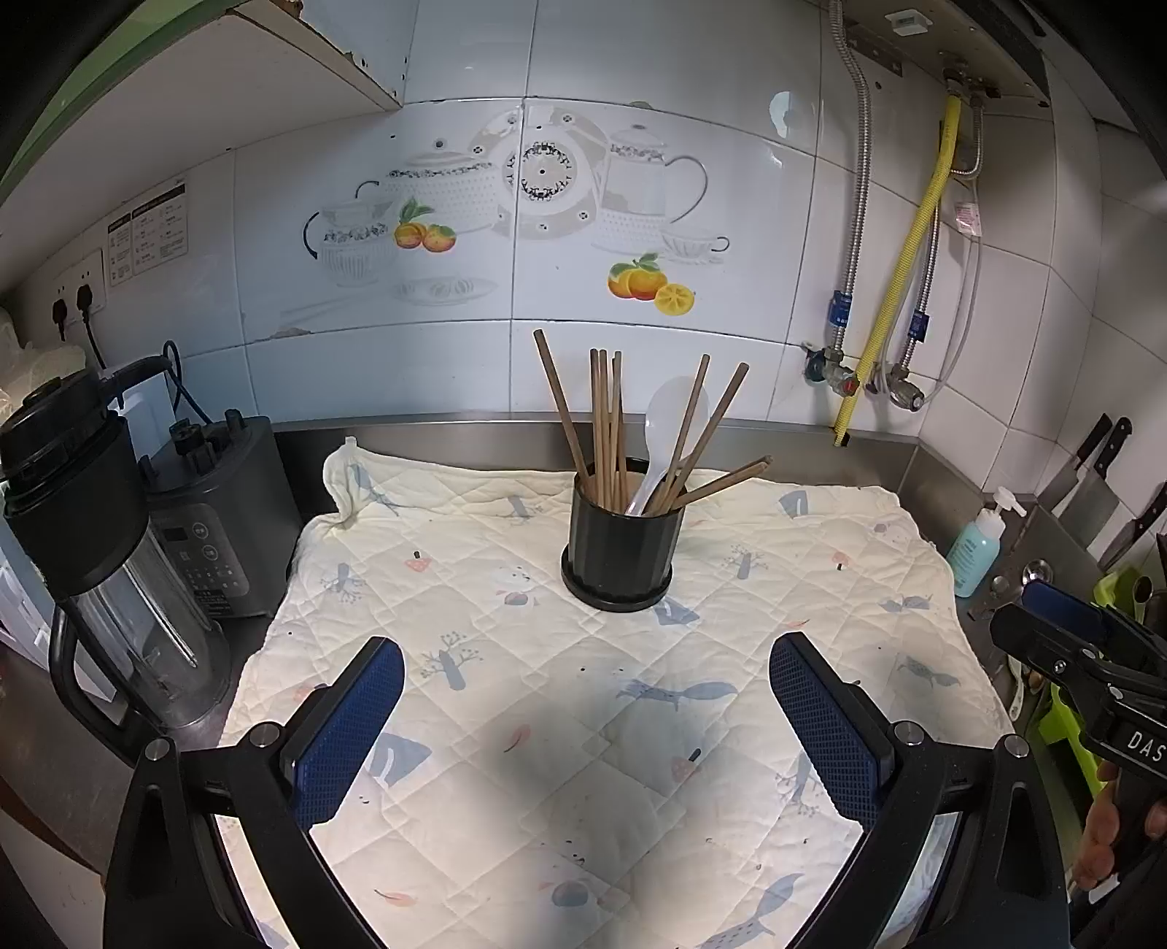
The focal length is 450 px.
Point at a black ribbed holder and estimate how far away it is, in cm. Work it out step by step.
Location: (618, 558)
Opposite edges: (569, 538), (671, 557)
Size in pixels = √((671 − 569)² + (557 − 538)²) = 104 px
Physical size ≈ 9.5 cm
Distance from the camera = focal length × physical size ÷ size in pixels = 450 × 9.5 ÷ 104 = 41.1 cm
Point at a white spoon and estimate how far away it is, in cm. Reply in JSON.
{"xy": [670, 400], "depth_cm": 43.5}
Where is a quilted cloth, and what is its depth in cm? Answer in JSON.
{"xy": [573, 776], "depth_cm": 28.3}
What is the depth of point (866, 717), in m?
0.069
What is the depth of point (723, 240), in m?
0.415
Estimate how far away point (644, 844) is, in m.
0.241
